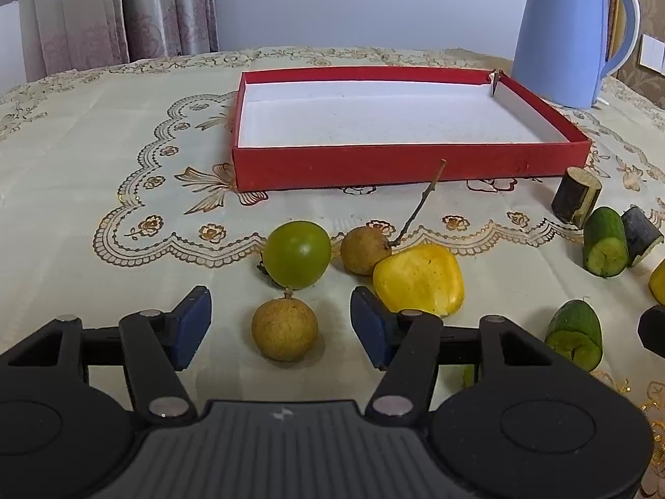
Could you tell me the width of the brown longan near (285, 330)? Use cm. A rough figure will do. Approximately 3 cm.
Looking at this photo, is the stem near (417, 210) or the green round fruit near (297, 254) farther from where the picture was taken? The stem.
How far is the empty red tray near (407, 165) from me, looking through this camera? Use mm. Approximately 259 mm.
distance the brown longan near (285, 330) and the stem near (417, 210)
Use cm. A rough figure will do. Approximately 13 cm.
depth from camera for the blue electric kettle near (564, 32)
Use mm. Approximately 395 mm.
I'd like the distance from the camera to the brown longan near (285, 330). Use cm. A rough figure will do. Approximately 15 cm.
